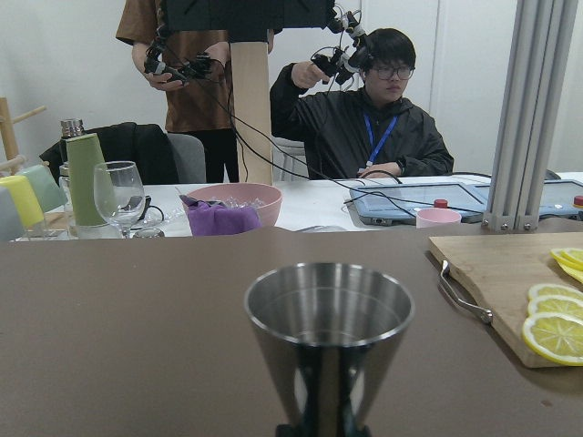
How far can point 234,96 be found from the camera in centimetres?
112.2

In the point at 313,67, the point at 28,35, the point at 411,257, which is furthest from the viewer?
the point at 28,35

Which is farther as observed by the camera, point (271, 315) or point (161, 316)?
point (161, 316)

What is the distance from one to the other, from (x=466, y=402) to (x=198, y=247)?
0.39 m

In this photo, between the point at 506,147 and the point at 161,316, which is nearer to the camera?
the point at 161,316

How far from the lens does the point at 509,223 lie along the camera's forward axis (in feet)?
1.92

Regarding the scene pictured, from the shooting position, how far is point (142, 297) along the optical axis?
0.46m

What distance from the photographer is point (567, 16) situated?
49.6 centimetres

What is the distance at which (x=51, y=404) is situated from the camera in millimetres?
315

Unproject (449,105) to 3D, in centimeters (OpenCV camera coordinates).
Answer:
(90.5, -66.6, 243.3)

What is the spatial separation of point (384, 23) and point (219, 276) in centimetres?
218.4

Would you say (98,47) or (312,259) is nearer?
(312,259)

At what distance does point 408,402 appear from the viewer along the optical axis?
30.9cm

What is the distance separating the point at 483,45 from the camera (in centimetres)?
231.9

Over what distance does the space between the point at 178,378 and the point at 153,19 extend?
1.43 metres

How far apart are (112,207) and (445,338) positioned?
0.53m

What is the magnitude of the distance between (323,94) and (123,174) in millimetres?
1098

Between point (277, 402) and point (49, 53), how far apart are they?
252.9 centimetres

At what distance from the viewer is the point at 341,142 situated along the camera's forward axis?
1541mm

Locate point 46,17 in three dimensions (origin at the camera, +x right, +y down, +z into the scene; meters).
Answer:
(-1.271, -1.055, 2.184)

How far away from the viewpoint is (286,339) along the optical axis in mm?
115

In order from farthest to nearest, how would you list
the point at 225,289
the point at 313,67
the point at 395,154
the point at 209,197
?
the point at 395,154 > the point at 313,67 > the point at 209,197 > the point at 225,289

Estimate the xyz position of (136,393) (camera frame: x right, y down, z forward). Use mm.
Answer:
(-119, 133, 324)
